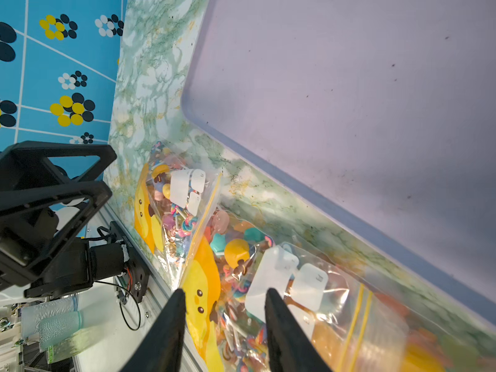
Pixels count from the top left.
**Can you tell how far the ziploc bag near (x=177, y=192) is from the camera? Answer in a sentence.**
That's 26.2 centimetres.

**Is the ziploc bag near (x=177, y=192) on the gripper's right or left side? Tell me briefly.**
Easy: left.

